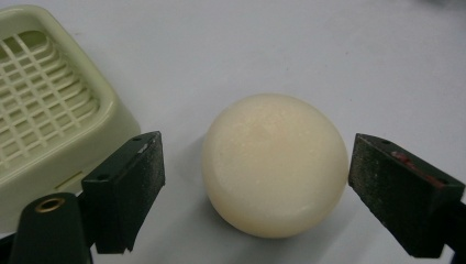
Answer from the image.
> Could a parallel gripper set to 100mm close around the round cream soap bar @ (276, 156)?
Yes.
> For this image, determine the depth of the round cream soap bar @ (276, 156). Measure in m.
0.100m.
